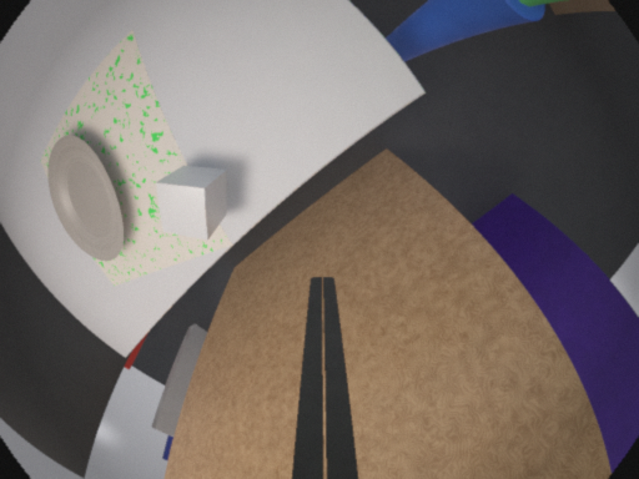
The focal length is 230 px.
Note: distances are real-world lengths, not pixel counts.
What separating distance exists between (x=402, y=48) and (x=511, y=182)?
3.696 feet

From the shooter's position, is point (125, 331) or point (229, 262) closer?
point (125, 331)

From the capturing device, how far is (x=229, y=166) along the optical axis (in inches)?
8.68

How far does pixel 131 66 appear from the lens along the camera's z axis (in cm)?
14.6

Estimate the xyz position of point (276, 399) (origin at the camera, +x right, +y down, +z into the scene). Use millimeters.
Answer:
(-92, 344, 412)

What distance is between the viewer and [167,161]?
0.700 feet

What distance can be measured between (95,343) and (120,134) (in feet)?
2.589

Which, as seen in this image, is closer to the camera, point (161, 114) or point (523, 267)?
point (161, 114)

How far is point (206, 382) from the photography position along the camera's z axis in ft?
2.124

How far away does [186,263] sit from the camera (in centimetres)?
29.4

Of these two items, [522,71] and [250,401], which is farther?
[522,71]

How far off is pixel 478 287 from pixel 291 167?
12.58 inches

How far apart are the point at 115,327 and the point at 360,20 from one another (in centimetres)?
80.0

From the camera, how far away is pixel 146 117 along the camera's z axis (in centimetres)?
18.3

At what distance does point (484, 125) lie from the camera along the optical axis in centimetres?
86.0

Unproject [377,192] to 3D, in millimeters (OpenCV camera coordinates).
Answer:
(192, -155, 745)

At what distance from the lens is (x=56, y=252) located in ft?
0.981

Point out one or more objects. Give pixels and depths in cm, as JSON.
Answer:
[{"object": "plate", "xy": [85, 198], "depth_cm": 22.8}, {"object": "cube", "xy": [192, 201], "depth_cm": 18.3}]
